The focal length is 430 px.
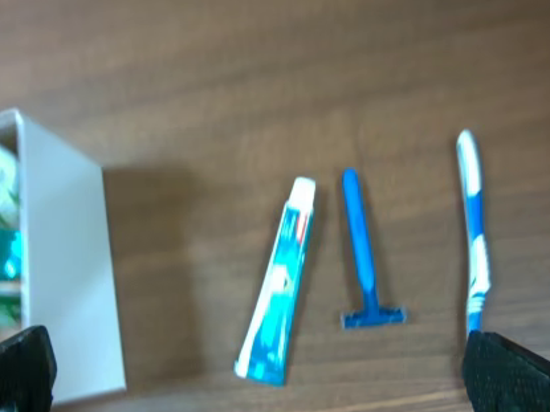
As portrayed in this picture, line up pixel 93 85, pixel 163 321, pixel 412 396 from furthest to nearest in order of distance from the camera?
pixel 93 85 → pixel 163 321 → pixel 412 396

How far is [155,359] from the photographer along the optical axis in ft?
1.05

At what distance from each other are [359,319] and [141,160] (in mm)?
224

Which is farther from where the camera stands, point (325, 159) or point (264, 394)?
point (325, 159)

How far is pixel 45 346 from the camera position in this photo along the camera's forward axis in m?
0.09

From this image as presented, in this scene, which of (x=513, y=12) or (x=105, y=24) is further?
(x=105, y=24)

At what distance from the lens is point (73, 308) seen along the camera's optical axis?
28.6 cm

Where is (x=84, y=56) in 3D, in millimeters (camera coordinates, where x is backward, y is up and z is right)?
(-420, 150, -191)

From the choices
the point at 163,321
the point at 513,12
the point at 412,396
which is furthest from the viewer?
the point at 513,12

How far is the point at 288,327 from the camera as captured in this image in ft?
0.99

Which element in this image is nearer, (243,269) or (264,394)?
(264,394)

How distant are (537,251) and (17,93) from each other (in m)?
0.48

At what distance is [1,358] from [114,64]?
0.39m

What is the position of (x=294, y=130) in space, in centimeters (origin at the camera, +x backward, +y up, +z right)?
(-35.5, 6.3, 1.6)

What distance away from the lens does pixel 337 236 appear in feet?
1.06

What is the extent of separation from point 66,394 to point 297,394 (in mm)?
147

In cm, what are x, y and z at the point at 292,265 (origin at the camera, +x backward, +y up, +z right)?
(-30.5, -4.2, 1.2)

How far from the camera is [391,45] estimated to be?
0.36 metres

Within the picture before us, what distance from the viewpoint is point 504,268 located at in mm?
297

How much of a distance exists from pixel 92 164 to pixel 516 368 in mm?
352

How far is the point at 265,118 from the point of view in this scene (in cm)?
36.3

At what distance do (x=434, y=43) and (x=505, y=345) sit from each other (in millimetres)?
330

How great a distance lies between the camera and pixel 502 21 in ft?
1.15
